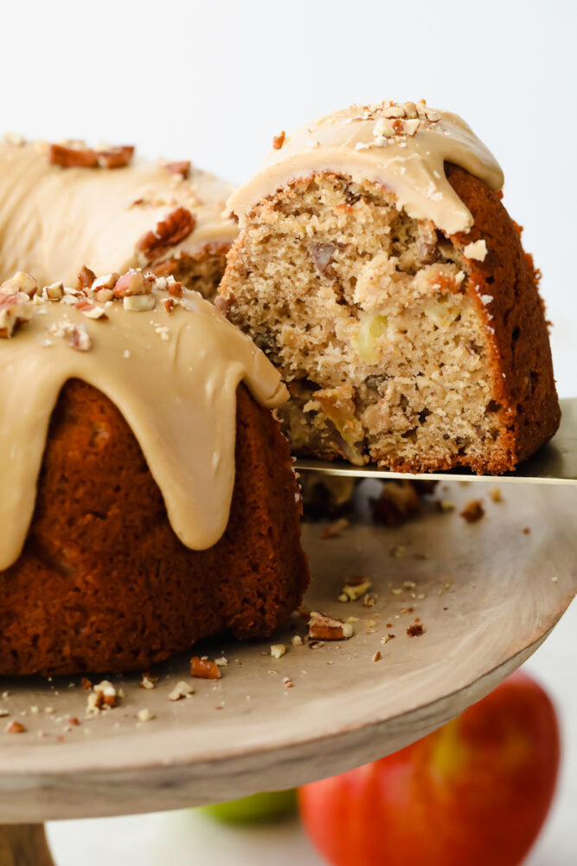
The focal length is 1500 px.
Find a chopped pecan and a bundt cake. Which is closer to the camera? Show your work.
Chopped pecan: at (167, 232), depth ≈ 50.3 cm
Bundt cake: at (393, 294), depth ≈ 42.7 cm
Depths: 42.7 < 50.3
Closer: bundt cake
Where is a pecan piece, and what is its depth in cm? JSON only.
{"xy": [89, 157], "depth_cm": 56.6}
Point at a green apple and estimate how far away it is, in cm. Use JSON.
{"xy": [254, 808], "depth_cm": 52.5}
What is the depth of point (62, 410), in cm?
38.0
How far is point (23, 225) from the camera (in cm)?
55.0
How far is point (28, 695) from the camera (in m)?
0.38
